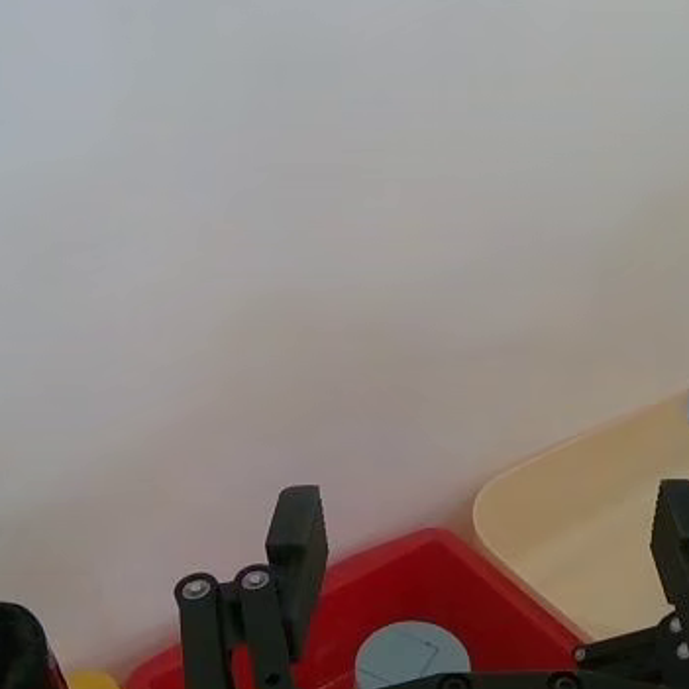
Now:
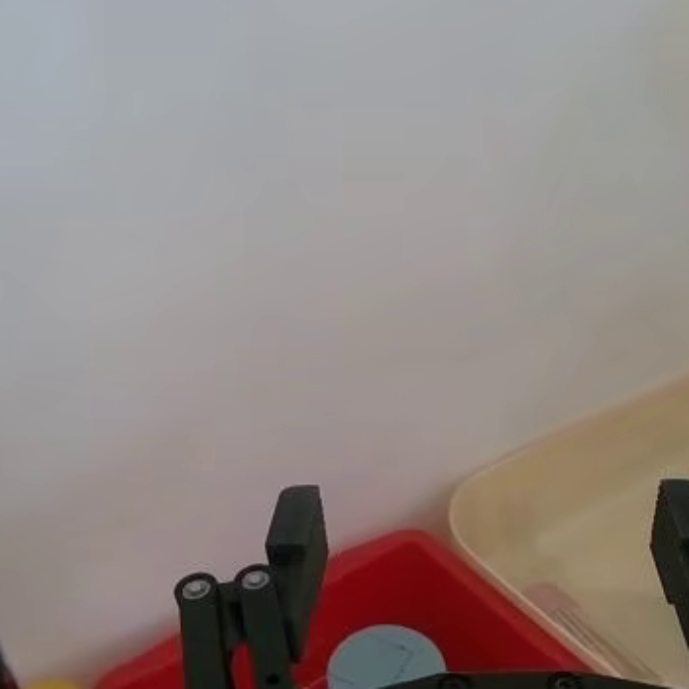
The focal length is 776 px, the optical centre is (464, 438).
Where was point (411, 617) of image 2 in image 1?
[436, 613]
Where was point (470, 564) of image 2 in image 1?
[493, 562]
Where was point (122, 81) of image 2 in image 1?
[164, 88]
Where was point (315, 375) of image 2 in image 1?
[343, 375]
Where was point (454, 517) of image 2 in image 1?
[477, 516]
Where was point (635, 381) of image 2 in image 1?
[657, 384]
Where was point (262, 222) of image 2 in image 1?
[295, 225]
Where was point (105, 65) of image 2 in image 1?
[148, 73]
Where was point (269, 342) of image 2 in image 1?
[300, 342]
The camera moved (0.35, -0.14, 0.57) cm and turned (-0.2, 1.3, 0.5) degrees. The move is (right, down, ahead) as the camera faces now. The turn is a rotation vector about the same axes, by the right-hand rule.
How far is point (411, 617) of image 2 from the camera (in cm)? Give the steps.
Match in image 1: (436, 613)
Lens distortion: small
Without the rotation = (436, 613) rotated by (0.2, -1.3, -0.5) degrees = (420, 611)
Parallax in x = 420 - 411 = 9 px, too small to triangulate
Estimated depth ≈ 43.7 cm
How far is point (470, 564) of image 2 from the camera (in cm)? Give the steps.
Match in image 1: (493, 562)
Lens distortion: small
Without the rotation = (493, 562) rotated by (0.2, -1.3, -0.5) degrees = (476, 559)
Parallax in x = 476 - 470 = 6 px, too small to triangulate
Estimated depth ≈ 41.8 cm
